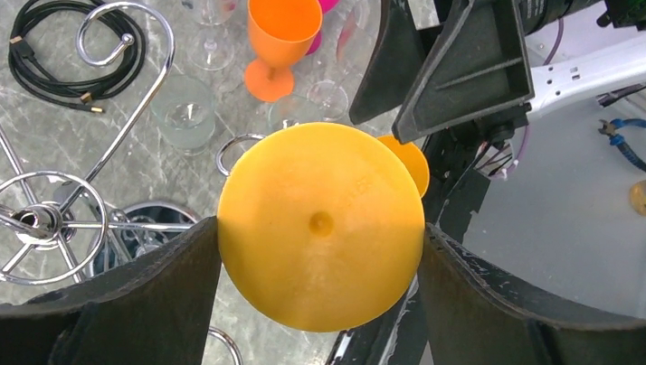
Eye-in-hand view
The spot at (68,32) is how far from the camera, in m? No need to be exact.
0.54 m
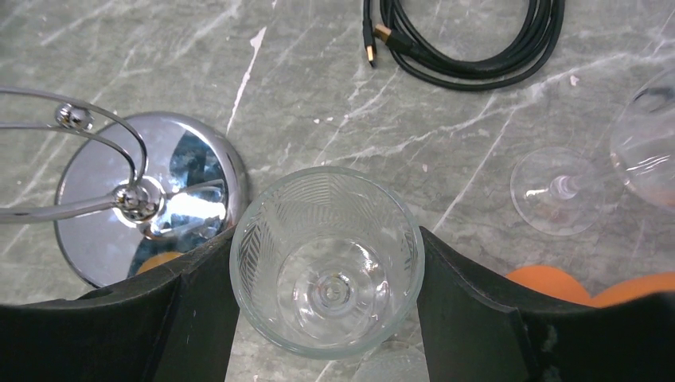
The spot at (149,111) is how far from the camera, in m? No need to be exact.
0.29 m
